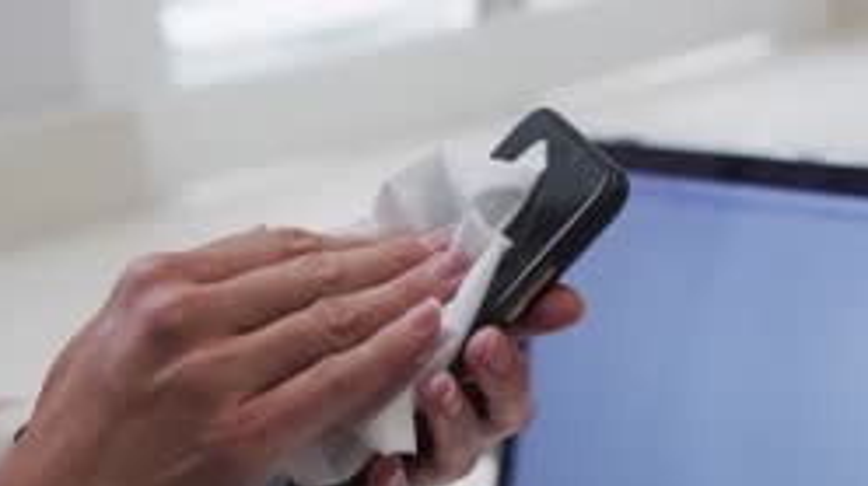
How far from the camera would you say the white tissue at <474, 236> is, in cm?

Roughly 125.4 centimetres from the viewpoint.

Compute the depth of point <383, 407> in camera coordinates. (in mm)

That's 1220 millimetres.

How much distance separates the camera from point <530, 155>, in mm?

Approximately 1278 millimetres.

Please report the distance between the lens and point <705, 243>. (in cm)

Close to 149.7 centimetres.

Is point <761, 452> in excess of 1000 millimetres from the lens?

yes

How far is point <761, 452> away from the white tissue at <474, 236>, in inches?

Around 10.3 inches, point to point.

